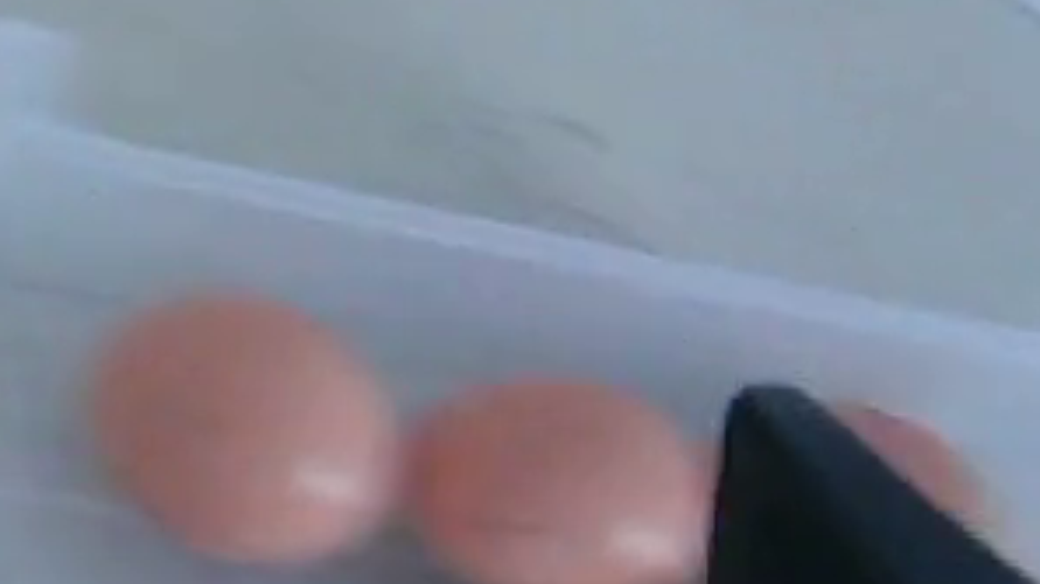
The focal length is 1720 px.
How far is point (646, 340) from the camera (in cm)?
37.9
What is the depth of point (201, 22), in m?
0.39
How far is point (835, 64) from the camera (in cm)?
43.7
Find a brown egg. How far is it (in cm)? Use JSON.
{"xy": [250, 431], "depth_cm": 30.9}
